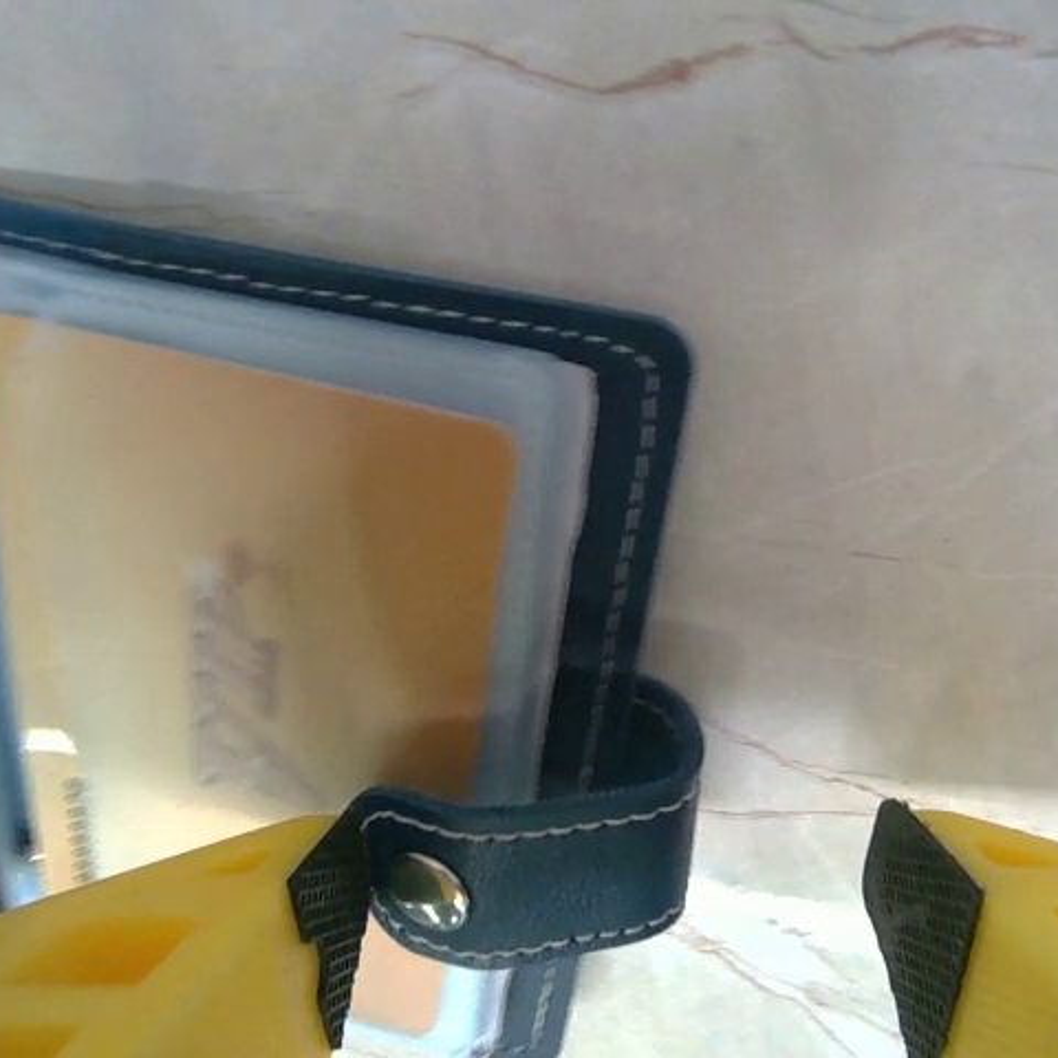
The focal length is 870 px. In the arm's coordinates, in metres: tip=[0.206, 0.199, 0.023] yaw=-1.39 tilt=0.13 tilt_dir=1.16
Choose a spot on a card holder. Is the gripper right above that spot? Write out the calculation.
Card holder: at (281, 530)
Going straight down, the gripper lands at: (620, 858)
Error right in the picture ≈ -0.034 m
Error up in the picture ≈ 0.036 m
Picture right, in the arm's axes = (cos(yaw), sin(yaw)) = (cos(-1.39), sin(-1.39)) = (0.180, -0.984)
Picture up, in the arm's axes = (-sin(yaw), cos(yaw)) = (0.984, 0.180)
Move = error right × picture right + error up × picture up = -0.034 × (0.180, -0.984) + 0.036 × (0.984, 0.180) = (0.029, 0.040) m
New position = tip + move = (0.206, 0.199) + (0.029, 0.040) = (0.235, 0.239) m
Length of the move = √(0.029² + 0.040²) = 0.049 m
Lined up (within 0.02 m)? 0.049 ≥ 0.02, so no
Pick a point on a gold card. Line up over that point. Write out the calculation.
Gold card: at (247, 556)
Going straight down, the gripper lands at: (620, 858)
Error right in the picture ≈ -0.039 m
Error up in the picture ≈ 0.033 m
Picture right, in the arm's axes = (cos(yaw), sin(yaw)) = (cos(-1.39), sin(-1.39)) = (0.180, -0.984)
Picture up, in the arm's axes = (-sin(yaw), cos(yaw)) = (0.984, 0.180)
Move = error right × picture right + error up × picture up = -0.039 × (0.180, -0.984) + 0.033 × (0.984, 0.180) = (0.025, 0.044) m
New position = tip + move = (0.206, 0.199) + (0.025, 0.044) = (0.231, 0.243) m
Length of the move = √(0.025² + 0.044²) = 0.051 m
Already lined up (within 0.02 m)? 0.051 ≥ 0.02, so no
